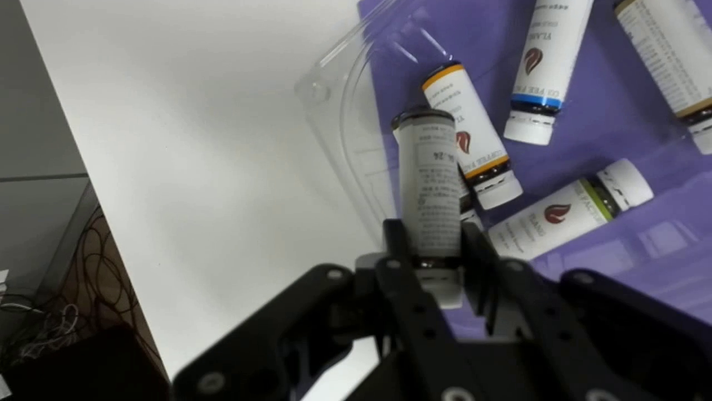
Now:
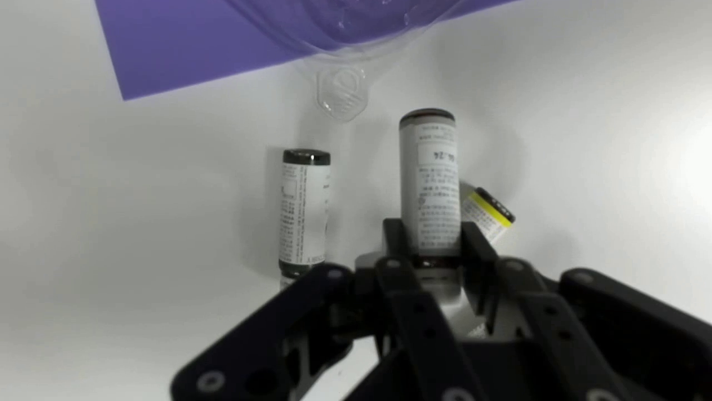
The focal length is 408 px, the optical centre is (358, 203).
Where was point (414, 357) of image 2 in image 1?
on the gripper
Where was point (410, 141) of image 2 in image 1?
moved
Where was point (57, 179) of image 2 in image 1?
out of view
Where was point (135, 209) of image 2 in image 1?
out of view
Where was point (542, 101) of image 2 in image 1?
out of view
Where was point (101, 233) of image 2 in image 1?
out of view
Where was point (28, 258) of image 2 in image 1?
out of view
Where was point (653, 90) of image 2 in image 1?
out of view
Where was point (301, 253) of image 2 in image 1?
out of view
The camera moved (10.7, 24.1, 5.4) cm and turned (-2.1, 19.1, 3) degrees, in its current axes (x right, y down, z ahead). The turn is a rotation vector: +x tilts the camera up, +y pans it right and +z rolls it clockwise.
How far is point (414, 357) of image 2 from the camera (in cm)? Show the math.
Same point in image 1: it moves with the camera, so can't triangulate
Estimated depth: about 8.0 cm
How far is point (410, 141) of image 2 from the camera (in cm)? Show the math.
Same point in image 1: it moved, so can't triangulate
Estimated depth: about 16.2 cm
